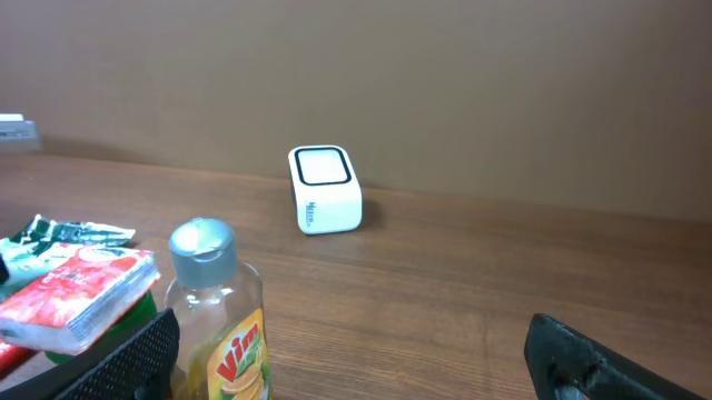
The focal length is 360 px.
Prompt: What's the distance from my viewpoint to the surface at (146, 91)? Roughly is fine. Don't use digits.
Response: sixty-four centimetres

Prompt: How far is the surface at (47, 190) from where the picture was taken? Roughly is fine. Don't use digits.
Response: fifty-nine centimetres

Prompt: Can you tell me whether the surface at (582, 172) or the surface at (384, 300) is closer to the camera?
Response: the surface at (384, 300)

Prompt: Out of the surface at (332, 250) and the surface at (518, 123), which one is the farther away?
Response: the surface at (518, 123)

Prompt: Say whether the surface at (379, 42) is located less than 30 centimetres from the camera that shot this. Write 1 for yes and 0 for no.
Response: 0

